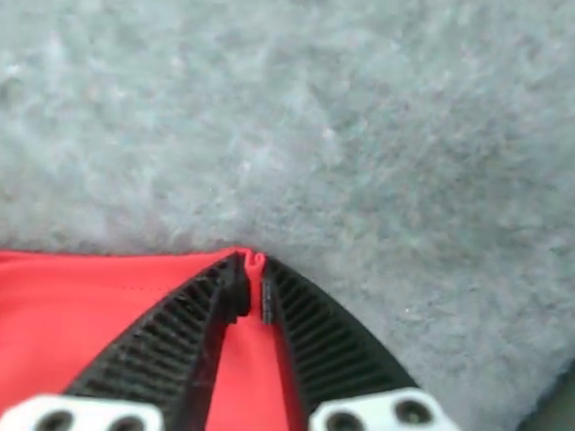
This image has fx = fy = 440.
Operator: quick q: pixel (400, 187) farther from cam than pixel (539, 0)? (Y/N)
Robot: Y
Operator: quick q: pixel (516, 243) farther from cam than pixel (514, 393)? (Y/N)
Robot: N
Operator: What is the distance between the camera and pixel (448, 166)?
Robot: ~4.1 inches
